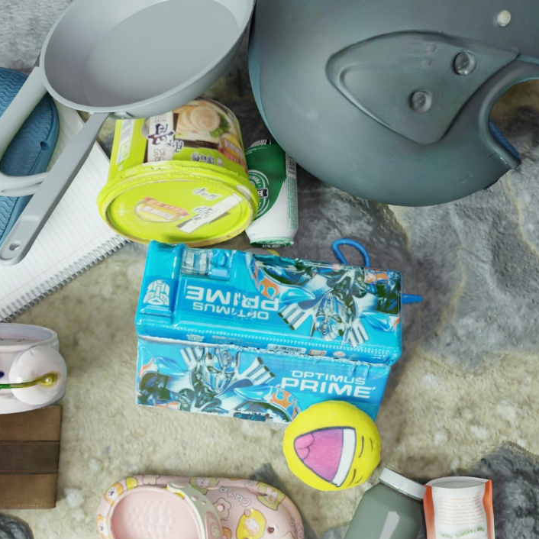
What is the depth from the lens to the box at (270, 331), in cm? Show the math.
Opposite edges: (134, 321), (401, 349)
Real span across the view ≈ 25.2 cm
Span in pixels = √((401 − 134)² + (349 − 321)²) = 268 px
Focal length ≈ 700 px
Depth = focal length × real span / span in pixels = 700 × 25.2 / 268 = 65.8 cm
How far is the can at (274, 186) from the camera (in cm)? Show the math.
Opposite edges: (271, 138), (271, 247)
Real span across the view ≈ 10.7 cm
Span in pixels = 247 − 138 = 109 px
Depth = focal length × real span / span in pixels = 700 × 10.7 / 109 = 68.7 cm
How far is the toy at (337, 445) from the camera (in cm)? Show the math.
Opposite edges: (282, 445), (380, 445)
Real span across the view ≈ 9.4 cm
Span in pixels = 380 − 282 = 98 px
Depth = focal length × real span / span in pixels = 700 × 9.4 / 98 = 67.1 cm
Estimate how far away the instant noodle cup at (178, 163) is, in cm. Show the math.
Opposite edges: (97, 199), (259, 199)
Real span across the view ≈ 15.1 cm
Span in pixels = 259 − 97 = 162 px
Depth = focal length × real span / span in pixels = 700 × 15.1 / 162 = 65.2 cm
